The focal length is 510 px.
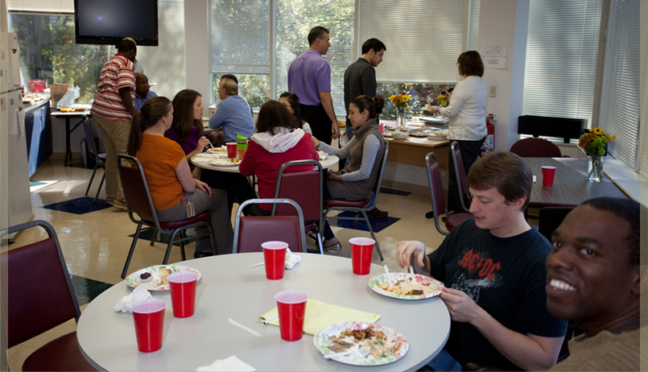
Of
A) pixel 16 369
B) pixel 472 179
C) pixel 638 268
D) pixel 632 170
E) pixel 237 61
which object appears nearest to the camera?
pixel 638 268

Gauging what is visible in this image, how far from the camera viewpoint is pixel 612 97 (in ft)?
15.6

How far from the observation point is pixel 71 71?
792cm

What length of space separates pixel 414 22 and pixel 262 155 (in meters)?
3.53

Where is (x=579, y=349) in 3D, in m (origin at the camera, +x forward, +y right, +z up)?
(0.89, 0.44, -0.28)

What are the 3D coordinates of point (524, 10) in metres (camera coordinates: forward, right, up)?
(5.16, 2.03, 1.78)

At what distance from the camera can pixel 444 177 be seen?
221 inches

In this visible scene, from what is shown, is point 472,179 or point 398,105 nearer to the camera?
point 472,179

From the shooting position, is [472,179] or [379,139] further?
[379,139]

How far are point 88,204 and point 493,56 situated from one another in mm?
4455

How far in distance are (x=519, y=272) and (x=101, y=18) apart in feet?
21.2

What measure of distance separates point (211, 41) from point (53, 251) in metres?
6.46

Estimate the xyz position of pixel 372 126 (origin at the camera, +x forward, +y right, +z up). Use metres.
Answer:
(3.86, 0.37, 0.45)

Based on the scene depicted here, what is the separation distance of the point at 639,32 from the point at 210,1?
5684 millimetres

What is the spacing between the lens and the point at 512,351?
137cm

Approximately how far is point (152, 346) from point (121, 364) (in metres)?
0.08

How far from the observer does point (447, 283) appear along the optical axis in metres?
1.68

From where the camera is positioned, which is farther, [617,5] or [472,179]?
[617,5]

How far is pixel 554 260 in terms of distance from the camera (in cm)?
95

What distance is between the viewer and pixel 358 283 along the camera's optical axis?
165 cm

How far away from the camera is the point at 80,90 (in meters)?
8.00

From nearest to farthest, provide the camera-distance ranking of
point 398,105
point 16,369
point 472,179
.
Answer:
point 472,179
point 16,369
point 398,105

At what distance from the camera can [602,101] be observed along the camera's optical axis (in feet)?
16.5
